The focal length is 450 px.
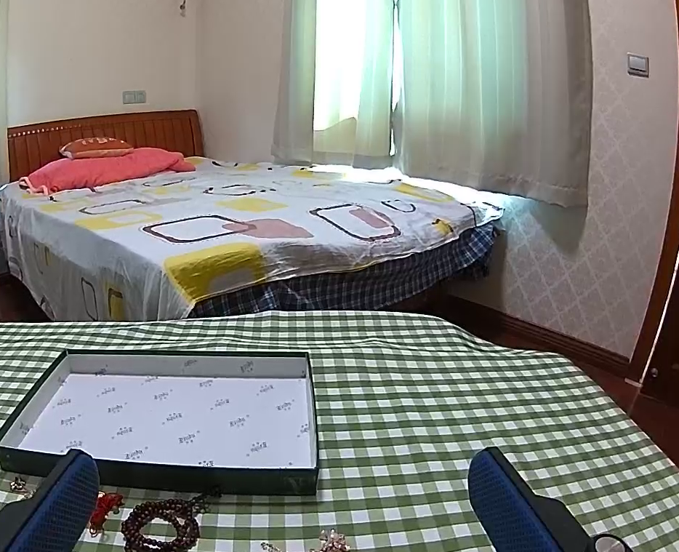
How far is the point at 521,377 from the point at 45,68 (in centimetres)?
288.5

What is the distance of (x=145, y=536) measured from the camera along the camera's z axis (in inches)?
11.64

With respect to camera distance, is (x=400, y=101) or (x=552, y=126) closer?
(x=552, y=126)

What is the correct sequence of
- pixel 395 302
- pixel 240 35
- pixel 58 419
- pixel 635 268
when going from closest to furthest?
pixel 58 419, pixel 395 302, pixel 635 268, pixel 240 35

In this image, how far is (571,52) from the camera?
4.478 feet

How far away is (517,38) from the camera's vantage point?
1.51 metres

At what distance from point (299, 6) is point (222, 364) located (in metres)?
2.20

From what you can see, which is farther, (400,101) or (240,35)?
(240,35)

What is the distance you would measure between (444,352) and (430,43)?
159.2cm

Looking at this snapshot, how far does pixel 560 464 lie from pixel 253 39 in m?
2.76

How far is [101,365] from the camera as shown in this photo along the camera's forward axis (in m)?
0.52

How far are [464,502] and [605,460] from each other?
0.20 meters

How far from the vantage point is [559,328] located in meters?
1.74

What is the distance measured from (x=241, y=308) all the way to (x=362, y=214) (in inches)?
24.08

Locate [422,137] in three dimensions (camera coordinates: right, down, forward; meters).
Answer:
(0.371, -0.609, 1.880)

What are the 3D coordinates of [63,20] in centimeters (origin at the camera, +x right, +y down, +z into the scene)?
(-162.6, -167.8, 207.5)

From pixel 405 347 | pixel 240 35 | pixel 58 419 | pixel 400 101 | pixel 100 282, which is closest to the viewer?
pixel 58 419

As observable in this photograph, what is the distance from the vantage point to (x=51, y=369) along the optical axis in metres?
0.47

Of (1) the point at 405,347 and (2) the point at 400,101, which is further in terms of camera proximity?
(2) the point at 400,101

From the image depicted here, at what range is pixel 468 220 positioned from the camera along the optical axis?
1.62 m

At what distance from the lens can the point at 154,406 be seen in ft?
1.54

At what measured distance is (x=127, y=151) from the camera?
2252 millimetres

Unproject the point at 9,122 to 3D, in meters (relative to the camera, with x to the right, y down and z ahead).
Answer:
(-1.868, -0.976, 1.992)
